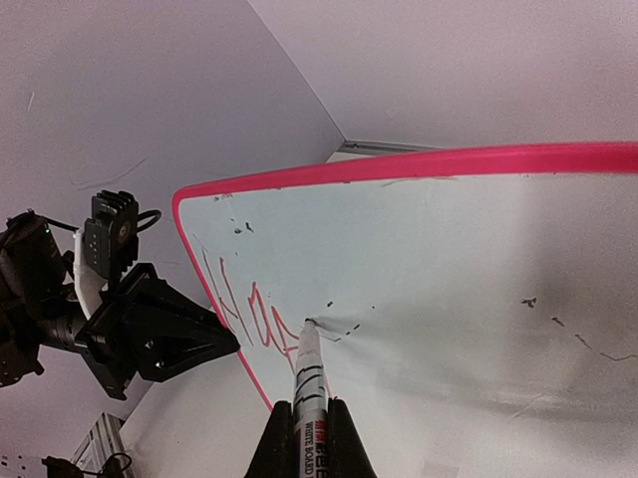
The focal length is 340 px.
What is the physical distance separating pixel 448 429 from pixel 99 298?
0.231 metres

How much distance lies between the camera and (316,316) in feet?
0.465

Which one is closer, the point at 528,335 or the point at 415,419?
the point at 528,335

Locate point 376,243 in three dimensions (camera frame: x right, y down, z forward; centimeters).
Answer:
(1.9, 0.1, 10.1)

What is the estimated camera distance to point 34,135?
366 millimetres

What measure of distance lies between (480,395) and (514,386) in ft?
0.048

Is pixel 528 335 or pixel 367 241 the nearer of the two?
pixel 528 335

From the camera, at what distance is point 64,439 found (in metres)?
0.481

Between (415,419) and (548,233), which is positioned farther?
(415,419)

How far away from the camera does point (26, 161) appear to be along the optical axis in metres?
0.368

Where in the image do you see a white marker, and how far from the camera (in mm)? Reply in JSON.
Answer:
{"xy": [308, 368], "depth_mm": 109}

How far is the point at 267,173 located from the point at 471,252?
0.074 m

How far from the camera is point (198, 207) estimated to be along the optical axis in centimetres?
16.8

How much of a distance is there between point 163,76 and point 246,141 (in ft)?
0.606

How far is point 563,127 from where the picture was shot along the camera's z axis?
1.115 feet

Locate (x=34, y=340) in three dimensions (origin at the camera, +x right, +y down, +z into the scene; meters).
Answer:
(-0.248, 0.090, 0.228)

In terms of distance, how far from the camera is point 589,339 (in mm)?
66

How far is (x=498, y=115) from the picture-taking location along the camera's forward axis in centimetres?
40.1
